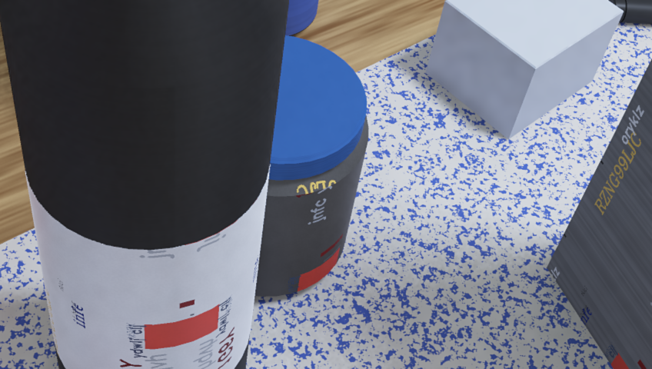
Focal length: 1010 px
In camera coordinates, the box at (x=519, y=54) has a depth of 56.9 cm.
From where the picture was taken, the spot at pixel (x=204, y=184) is about 32.3 cm away.
The spot at pixel (x=264, y=98) appears at a camera distance of 31.8 cm.
Straight-line distance, the spot at pixel (x=264, y=98) to the box at (x=519, y=54): 28.6 cm.
